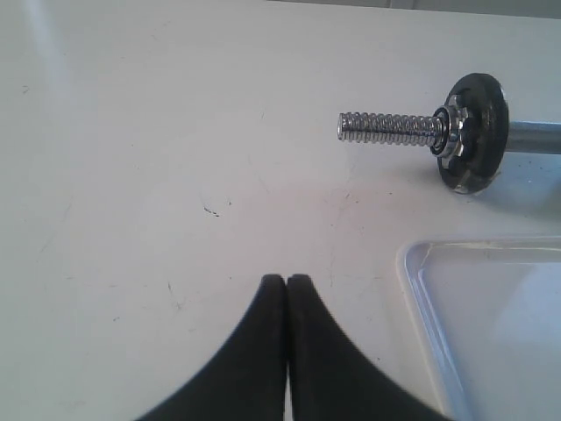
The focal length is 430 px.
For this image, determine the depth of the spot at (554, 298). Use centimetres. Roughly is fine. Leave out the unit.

28

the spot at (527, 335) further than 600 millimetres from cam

No.

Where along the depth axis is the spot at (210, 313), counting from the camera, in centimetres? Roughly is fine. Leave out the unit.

26

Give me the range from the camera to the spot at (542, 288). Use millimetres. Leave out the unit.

289

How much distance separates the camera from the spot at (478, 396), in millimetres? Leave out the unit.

231

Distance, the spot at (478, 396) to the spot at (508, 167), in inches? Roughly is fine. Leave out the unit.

9

